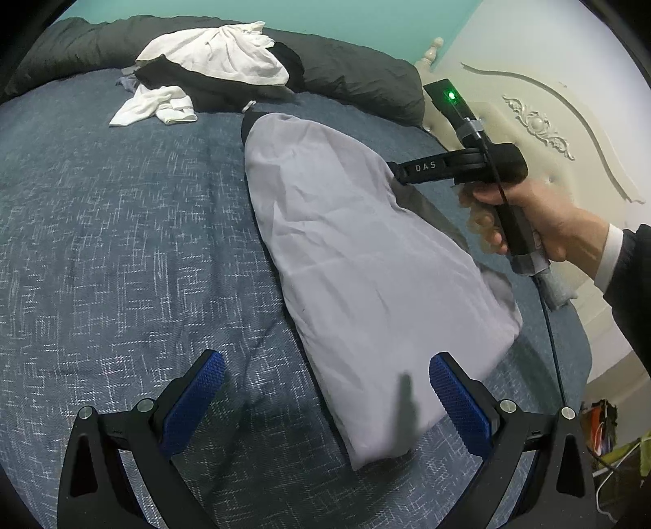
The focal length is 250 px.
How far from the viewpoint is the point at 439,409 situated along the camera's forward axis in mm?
131

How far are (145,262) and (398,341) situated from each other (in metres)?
0.177

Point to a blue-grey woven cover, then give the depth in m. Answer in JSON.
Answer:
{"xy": [122, 244], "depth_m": 0.138}

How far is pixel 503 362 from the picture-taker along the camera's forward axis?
240mm

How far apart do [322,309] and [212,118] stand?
1.185 feet

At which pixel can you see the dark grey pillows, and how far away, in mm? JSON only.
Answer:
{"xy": [358, 77], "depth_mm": 674}

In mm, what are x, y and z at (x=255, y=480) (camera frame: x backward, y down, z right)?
(-102, 113, -38)

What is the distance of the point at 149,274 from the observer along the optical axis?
141mm

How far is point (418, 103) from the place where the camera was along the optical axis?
0.787m

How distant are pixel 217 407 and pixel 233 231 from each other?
0.445ft

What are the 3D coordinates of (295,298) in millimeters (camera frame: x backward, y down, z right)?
(-157, 14, -19)

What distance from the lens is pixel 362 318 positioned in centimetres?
15.0

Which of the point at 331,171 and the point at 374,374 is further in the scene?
the point at 331,171

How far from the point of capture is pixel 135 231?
149mm

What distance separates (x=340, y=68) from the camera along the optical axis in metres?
0.629

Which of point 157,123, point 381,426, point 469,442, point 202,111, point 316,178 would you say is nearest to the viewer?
point 469,442

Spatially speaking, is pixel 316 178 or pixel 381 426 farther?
pixel 316 178

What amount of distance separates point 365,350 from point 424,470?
0.110 m

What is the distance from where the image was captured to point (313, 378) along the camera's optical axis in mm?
160
